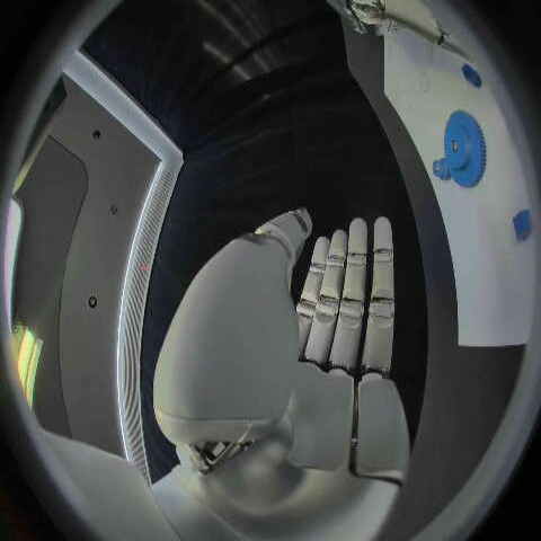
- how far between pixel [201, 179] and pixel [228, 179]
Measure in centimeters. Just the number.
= 31.9
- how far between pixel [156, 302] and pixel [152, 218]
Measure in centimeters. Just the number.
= 60.5
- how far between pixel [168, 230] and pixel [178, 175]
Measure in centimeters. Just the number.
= 53.2
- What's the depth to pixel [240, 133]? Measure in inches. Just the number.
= 35.2
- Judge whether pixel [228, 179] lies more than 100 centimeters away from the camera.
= Nope.
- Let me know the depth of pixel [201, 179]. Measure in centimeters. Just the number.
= 97.6
